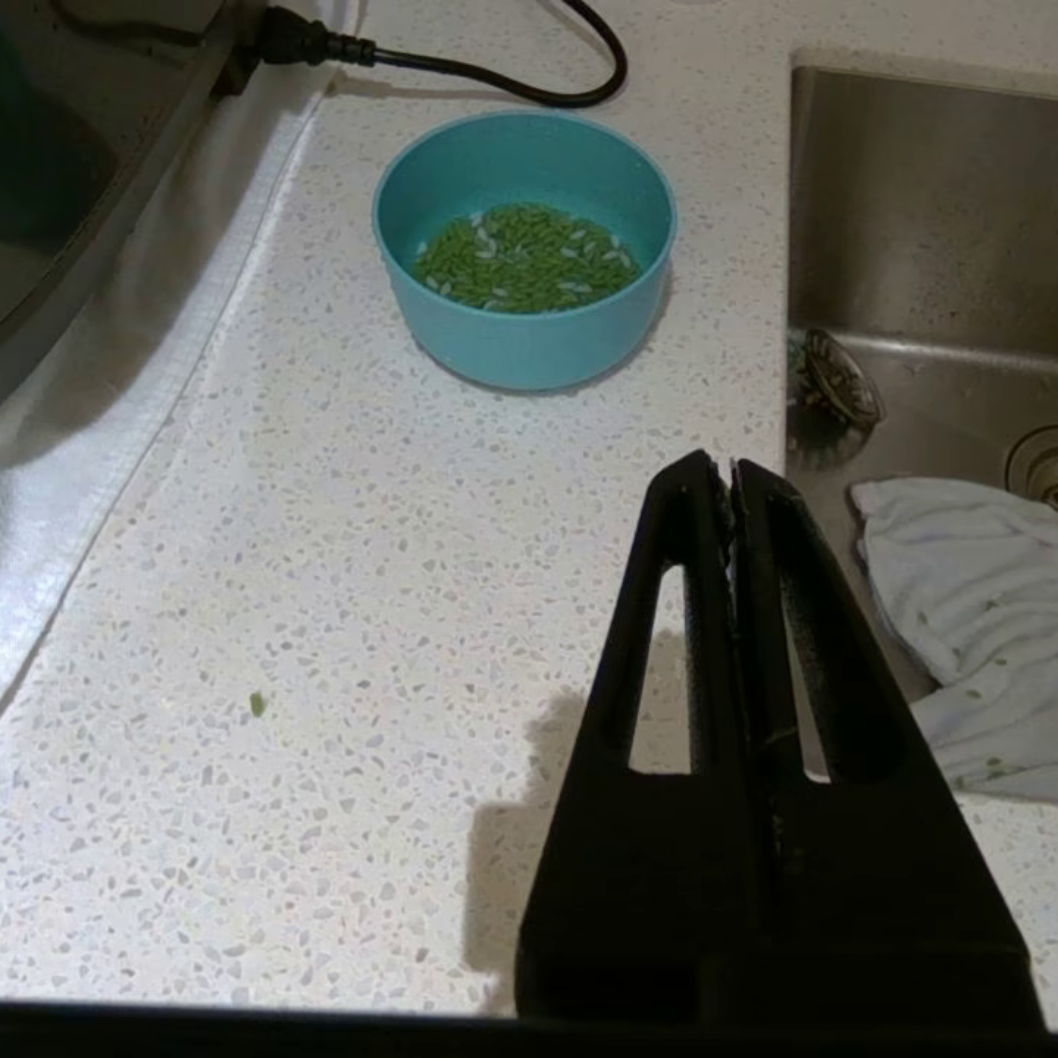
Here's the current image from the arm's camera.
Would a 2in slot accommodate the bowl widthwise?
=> nope
